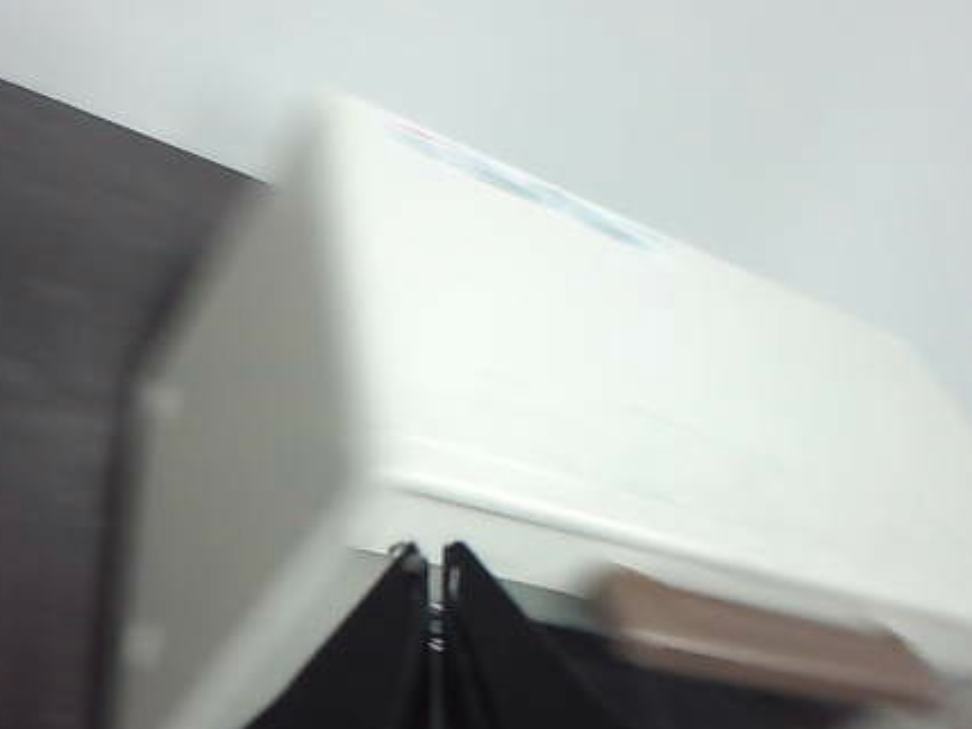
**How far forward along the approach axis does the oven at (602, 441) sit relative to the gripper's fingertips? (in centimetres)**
I'd say 17.3 centimetres.

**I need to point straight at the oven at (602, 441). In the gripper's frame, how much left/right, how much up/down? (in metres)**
Move the gripper 0.049 metres to the right and 0.069 metres down.

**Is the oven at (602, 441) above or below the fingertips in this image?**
The oven at (602, 441) appears above the fingertips in the image.

